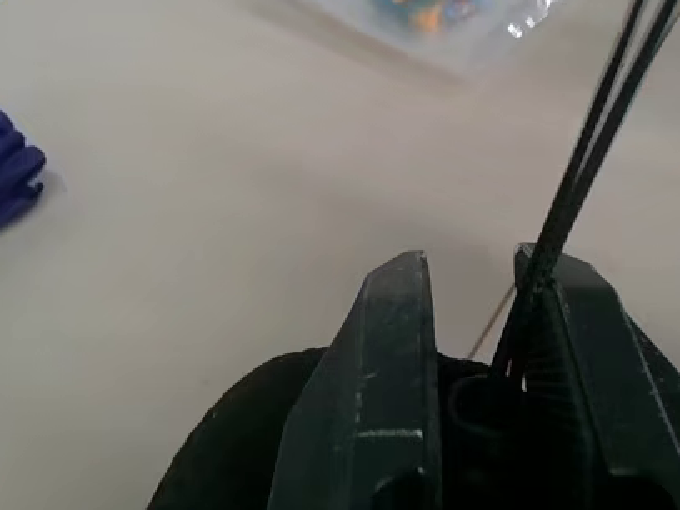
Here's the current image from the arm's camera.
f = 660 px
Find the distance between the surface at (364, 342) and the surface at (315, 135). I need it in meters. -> 0.200 meters.
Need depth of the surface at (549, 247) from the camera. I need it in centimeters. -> 8.5 centimeters.
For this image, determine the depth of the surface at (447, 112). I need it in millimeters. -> 262 millimeters.
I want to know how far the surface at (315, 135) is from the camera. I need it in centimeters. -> 26.3 centimeters.
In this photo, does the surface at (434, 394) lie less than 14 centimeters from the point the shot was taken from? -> Yes.
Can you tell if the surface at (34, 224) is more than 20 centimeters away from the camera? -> Yes.
